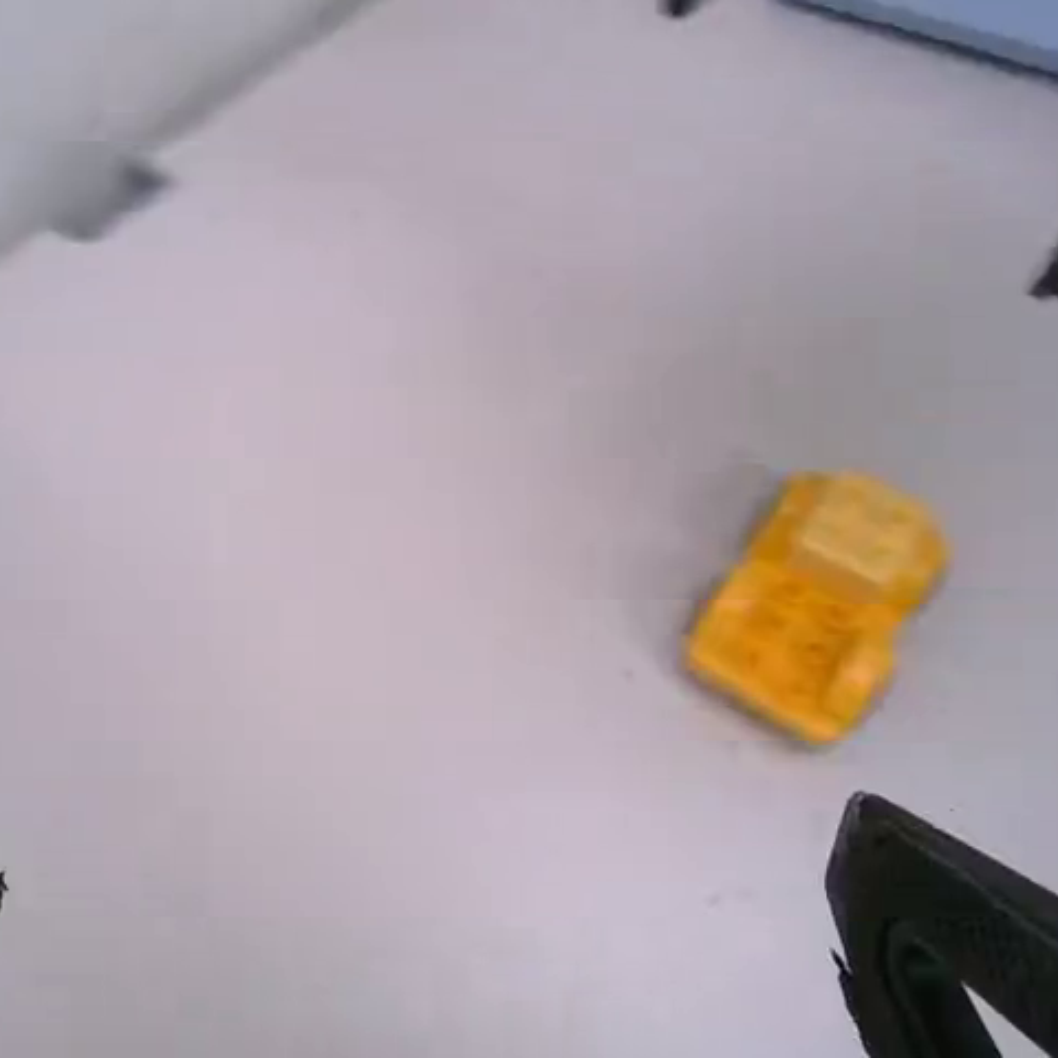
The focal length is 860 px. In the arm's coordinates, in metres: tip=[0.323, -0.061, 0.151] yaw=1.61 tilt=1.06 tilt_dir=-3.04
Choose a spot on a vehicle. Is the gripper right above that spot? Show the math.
Vehicle: pixel (807, 605)
Going straight down, the gripper lands at: (486, 1018)
Error right in the picture: about 0.116 m
Error up in the picture: about 0.118 m
Picture right, in the arm's axes = (cos(yaw), sin(yaw)) = (cos(1.61), sin(1.61)) = (-0.039, 0.999)
Picture up, in the arm's axes = (-sin(yaw), cos(yaw)) = (-0.999, -0.039)
Move = error right * picture right + error up * picture up = 0.116 * (-0.039, 0.999) + 0.118 * (-0.999, -0.039) = (-0.122, 0.111) m
New position = tip + move = (0.323, -0.061) + (-0.122, 0.111) = (0.201, 0.050) m
Length of the move = sqrt((-0.122)^2 + 0.111^2) = 0.165 m
Lined up (within 0.02 m)? 0.165 >= 0.02, so no
